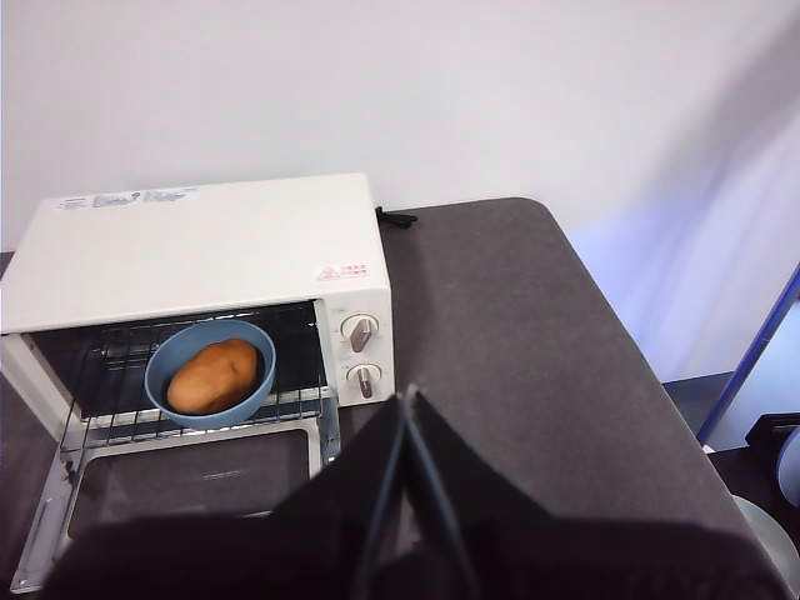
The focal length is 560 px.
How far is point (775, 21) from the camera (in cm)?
84.9
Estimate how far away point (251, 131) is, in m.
0.806
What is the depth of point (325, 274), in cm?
53.0
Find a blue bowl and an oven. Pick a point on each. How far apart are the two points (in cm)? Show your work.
Blue bowl: at (176, 351), depth: about 55.5 cm
Oven: at (188, 250), depth: about 55.3 cm
Offset in the image plane: about 10.0 cm
Depth offset = 55.5 - 55.3 = 0.2 cm
Total distance = sqrt(offset in the image plane^2 + depth offset^2) = sqrt(10.0^2 + 0.2^2) = 10.0 cm
